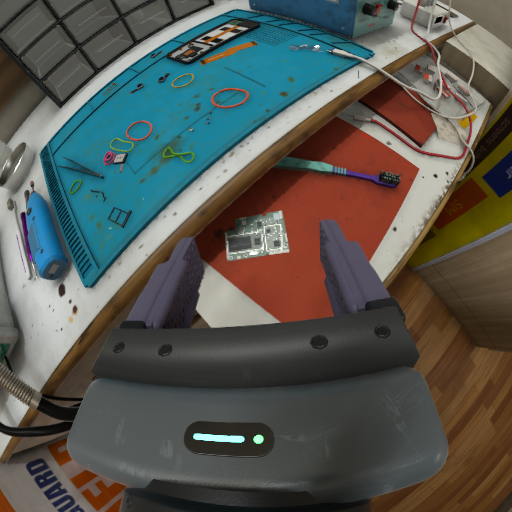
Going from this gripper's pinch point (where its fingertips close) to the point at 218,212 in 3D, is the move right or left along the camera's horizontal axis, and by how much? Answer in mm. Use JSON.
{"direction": "left", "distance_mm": 34}

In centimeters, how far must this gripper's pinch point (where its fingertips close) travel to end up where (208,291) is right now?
10.3

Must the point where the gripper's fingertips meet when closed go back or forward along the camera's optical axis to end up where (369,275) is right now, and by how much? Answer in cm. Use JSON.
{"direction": "back", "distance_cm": 6.3}

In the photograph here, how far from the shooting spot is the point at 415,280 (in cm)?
85.4

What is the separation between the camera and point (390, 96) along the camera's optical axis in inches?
10.23

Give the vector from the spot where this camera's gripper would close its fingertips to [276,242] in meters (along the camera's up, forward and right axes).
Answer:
(0.008, 0.080, 0.018)

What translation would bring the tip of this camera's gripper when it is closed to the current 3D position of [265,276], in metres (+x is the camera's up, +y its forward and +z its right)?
(-0.025, 0.076, 0.008)

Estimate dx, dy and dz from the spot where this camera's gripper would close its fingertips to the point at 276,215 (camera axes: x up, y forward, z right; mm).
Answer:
(35, 87, 19)

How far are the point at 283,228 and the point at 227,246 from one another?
58mm

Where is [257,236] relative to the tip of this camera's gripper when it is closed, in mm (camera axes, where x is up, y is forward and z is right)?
(14, 85, 0)

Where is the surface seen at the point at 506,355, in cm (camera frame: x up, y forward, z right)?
(-50.5, 67.6, 127.2)

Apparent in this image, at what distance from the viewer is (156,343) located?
0.066 m

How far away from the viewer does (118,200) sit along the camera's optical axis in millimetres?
208

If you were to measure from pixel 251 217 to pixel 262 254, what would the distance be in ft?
0.133

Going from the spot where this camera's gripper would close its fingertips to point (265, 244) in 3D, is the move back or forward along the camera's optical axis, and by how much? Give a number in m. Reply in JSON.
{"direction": "forward", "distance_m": 0.082}

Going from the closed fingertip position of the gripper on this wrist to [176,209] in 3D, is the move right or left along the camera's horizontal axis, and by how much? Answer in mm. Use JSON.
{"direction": "left", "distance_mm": 70}

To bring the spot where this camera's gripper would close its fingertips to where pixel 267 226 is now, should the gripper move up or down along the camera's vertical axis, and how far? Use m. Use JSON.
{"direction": "up", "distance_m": 0.024}

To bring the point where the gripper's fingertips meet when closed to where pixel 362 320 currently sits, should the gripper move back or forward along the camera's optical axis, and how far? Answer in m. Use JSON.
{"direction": "back", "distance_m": 0.092}

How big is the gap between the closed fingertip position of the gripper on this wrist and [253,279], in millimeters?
81

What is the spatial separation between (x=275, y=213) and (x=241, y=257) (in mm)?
56
